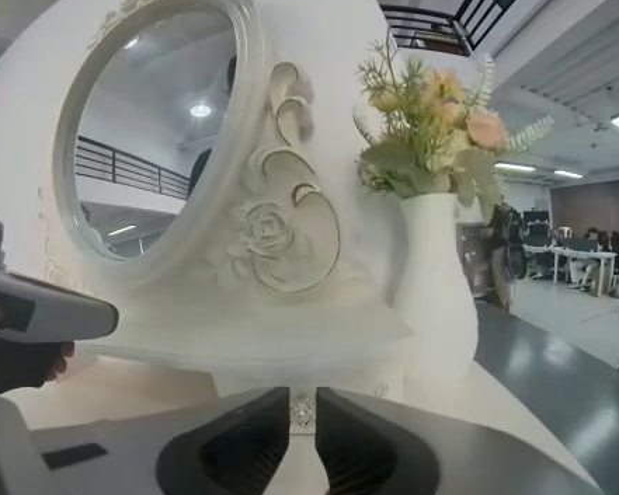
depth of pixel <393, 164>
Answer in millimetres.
approx. 154 millimetres
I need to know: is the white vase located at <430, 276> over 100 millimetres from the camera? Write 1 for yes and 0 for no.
1
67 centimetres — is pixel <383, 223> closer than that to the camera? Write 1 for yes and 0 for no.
1
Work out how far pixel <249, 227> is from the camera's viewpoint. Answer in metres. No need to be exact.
approx. 0.25 metres
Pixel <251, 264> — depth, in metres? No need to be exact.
approx. 0.26 metres
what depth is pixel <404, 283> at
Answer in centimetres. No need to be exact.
approx. 21 centimetres
